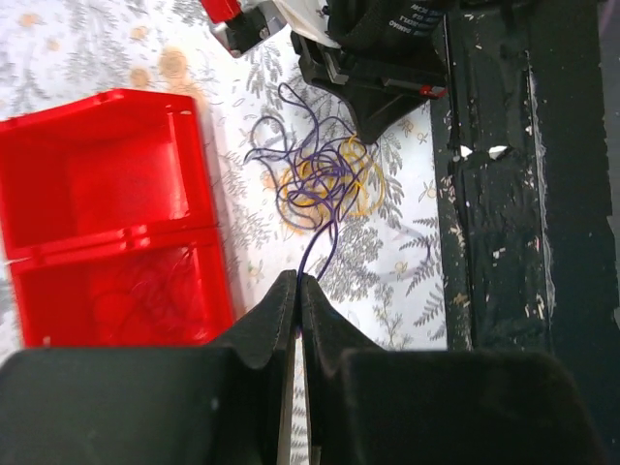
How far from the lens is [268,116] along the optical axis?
0.364 meters

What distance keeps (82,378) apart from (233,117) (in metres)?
0.364

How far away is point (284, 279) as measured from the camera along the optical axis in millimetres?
132

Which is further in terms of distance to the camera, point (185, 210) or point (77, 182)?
point (77, 182)

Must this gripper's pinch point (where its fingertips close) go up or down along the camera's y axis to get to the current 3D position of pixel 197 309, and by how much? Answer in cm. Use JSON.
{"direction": "down", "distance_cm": 5.6}

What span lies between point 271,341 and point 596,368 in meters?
0.376

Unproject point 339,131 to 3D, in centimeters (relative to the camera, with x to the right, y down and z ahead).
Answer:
(3.5, -9.8, 35.4)

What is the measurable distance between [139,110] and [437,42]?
272 mm

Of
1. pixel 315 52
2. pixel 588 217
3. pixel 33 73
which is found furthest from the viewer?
pixel 33 73

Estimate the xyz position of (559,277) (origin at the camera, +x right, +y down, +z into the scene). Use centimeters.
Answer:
(22.6, 3.7, 33.1)

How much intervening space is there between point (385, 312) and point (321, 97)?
0.210 metres

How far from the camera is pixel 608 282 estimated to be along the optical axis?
12.78 inches

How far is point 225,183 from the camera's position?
37.5cm

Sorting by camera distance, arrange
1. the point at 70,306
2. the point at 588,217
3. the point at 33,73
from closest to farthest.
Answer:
the point at 588,217
the point at 70,306
the point at 33,73

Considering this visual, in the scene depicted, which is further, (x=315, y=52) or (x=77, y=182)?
(x=77, y=182)

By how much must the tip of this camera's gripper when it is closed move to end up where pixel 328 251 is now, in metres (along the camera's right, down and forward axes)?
(0.027, -0.003, 0.213)

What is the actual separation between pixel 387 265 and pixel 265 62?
0.737 feet

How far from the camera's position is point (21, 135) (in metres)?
0.333

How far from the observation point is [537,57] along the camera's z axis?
1.065 ft

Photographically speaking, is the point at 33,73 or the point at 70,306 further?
the point at 33,73

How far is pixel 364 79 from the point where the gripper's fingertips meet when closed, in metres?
0.157

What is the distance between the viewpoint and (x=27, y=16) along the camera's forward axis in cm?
40.0

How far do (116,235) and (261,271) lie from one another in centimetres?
13.3

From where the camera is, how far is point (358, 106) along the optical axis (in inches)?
11.48

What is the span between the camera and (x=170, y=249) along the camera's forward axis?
382 millimetres

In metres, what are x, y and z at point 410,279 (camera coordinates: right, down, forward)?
(0.100, 0.040, 0.351)

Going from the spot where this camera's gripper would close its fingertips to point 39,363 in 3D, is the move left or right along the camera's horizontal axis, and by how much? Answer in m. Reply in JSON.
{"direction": "left", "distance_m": 0.022}
